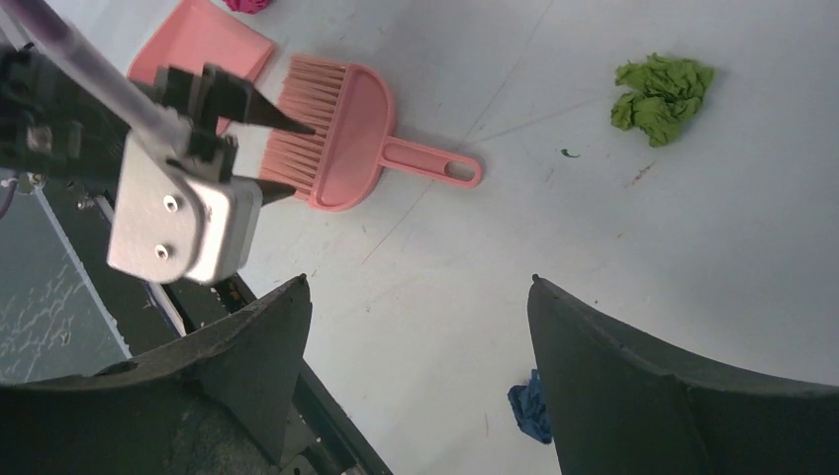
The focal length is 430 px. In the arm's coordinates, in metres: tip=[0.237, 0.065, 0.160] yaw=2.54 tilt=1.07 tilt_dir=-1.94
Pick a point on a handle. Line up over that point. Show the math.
Handle: pixel (452, 168)
Going straight down, the gripper lands at: (506, 291)
Offset right in the image ≈ -0.037 m
Offset up in the image ≈ 0.090 m
Image right, in the arm's axes = (cos(yaw), sin(yaw)) = (cos(2.54), sin(2.54)) = (-0.824, 0.566)
Image up, in the arm's axes = (-sin(yaw), cos(yaw)) = (-0.566, -0.824)
Move = offset right * image right + offset up * image up = -0.037 * (-0.824, 0.566) + 0.090 * (-0.566, -0.824) = (-0.020, -0.095) m
Goal = tip + move = (0.237, 0.065) + (-0.020, -0.095) = (0.217, -0.030) m
Distance to move = sqrt((-0.020)^2 + (-0.095)^2) = 0.097 m
Lined up before the move (within 0.02 m)? 0.097 >= 0.02, so no
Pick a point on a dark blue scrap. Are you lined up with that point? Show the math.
Dark blue scrap: pixel (525, 396)
Going straight down, the gripper lands at: (506, 291)
Offset right in the image ≈ 0.013 m
Offset up in the image ≈ -0.064 m
Image right, in the arm's axes = (cos(yaw), sin(yaw)) = (cos(2.54), sin(2.54)) = (-0.824, 0.566)
Image up, in the arm's axes = (-sin(yaw), cos(yaw)) = (-0.566, -0.824)
Move = offset right * image right + offset up * image up = 0.013 * (-0.824, 0.566) + (-0.064) * (-0.566, -0.824) = (0.026, 0.060) m
Goal = tip + move = (0.237, 0.065) + (0.026, 0.060) = (0.263, 0.125) m
Distance to move = sqrt(0.026^2 + 0.060^2) = 0.065 m
Lined up (within 0.02 m)? 0.065 >= 0.02, so no
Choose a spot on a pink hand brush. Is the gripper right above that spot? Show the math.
Pink hand brush: pixel (336, 98)
Going straight down, the gripper lands at: (506, 291)
Offset right in the image ≈ -0.135 m
Offset up in the image ≈ 0.158 m
Image right, in the arm's axes = (cos(yaw), sin(yaw)) = (cos(2.54), sin(2.54)) = (-0.824, 0.566)
Image up, in the arm's axes = (-sin(yaw), cos(yaw)) = (-0.566, -0.824)
Move = offset right * image right + offset up * image up = -0.135 * (-0.824, 0.566) + 0.158 * (-0.566, -0.824) = (0.022, -0.207) m
Goal = tip + move = (0.237, 0.065) + (0.022, -0.207) = (0.259, -0.142) m
Distance to move = sqrt(0.022^2 + (-0.207)^2) = 0.208 m
Lined up (within 0.02 m)? 0.208 >= 0.02, so no
